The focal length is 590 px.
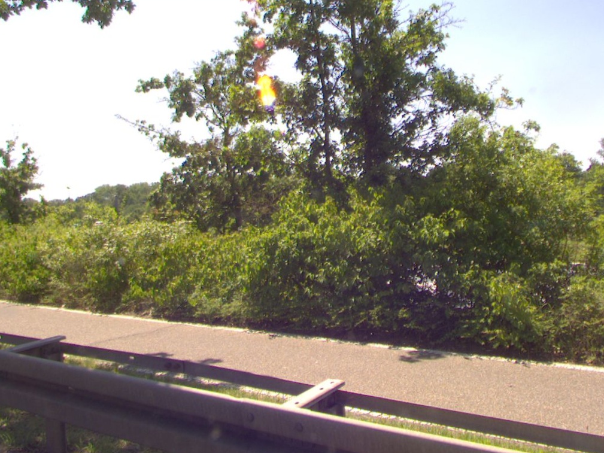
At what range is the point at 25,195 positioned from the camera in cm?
2081

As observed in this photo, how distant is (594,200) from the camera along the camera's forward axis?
6.06m

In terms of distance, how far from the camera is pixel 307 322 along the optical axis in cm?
697

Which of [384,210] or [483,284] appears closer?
[483,284]

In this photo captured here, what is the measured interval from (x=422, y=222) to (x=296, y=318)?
1866mm

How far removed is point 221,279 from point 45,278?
3773 millimetres

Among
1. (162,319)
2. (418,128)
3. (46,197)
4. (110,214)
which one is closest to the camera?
(162,319)

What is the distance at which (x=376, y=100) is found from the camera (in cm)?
905

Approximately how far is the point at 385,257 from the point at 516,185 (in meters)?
1.63

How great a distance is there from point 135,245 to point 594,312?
6.71 metres

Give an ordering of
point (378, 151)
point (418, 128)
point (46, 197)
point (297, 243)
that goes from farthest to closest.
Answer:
point (46, 197)
point (418, 128)
point (378, 151)
point (297, 243)

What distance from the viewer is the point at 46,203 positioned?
20.6 m

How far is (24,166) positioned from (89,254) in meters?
10.7

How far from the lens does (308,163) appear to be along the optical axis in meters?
9.79

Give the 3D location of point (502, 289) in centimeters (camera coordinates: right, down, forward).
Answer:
(190, 58, 557)

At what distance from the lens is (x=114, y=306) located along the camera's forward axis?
29.1ft

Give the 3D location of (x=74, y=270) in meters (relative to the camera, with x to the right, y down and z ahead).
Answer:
(-3.92, 0.74, 10.14)

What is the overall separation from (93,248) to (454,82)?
20.2 feet

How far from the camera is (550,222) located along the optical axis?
6.43m

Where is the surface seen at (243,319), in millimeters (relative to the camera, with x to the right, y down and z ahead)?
(-735, 1143, 7485)

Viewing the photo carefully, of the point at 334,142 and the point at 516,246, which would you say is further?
the point at 334,142

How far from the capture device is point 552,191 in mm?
6997

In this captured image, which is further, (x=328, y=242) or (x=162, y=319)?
(x=162, y=319)
